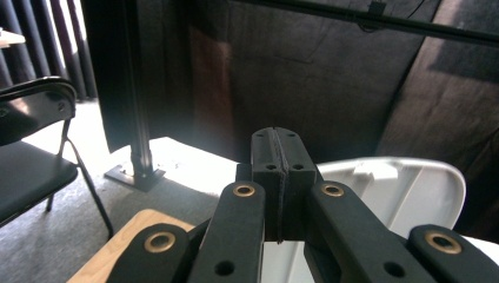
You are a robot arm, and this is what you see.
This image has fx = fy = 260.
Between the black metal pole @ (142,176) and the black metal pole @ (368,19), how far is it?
133.5 cm

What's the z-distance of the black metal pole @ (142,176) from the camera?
146.8 cm

